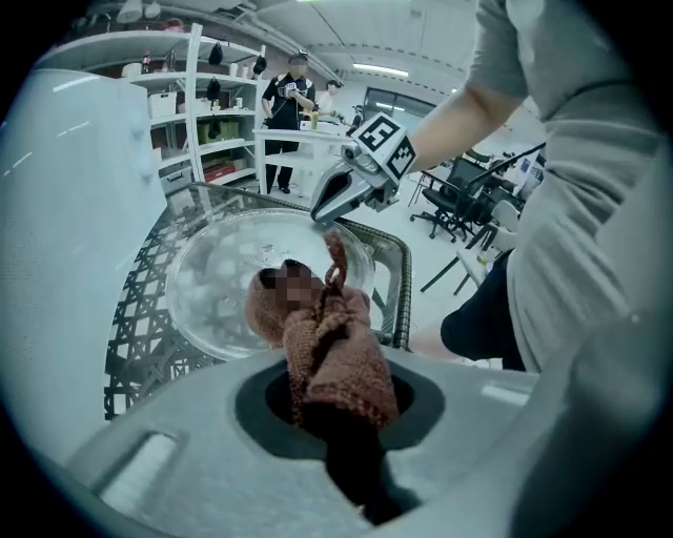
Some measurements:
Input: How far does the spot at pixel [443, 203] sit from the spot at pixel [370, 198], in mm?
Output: My estimate is 1706 mm.
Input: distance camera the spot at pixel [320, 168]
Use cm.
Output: About 100.0 cm from the camera.
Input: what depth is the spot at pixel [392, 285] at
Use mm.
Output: 205 mm, roughly.
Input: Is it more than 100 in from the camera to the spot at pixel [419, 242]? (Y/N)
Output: N
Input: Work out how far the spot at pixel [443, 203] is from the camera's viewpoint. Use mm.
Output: Looks like 1464 mm.
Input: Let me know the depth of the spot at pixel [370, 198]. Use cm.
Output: Estimated at 26.7 cm.
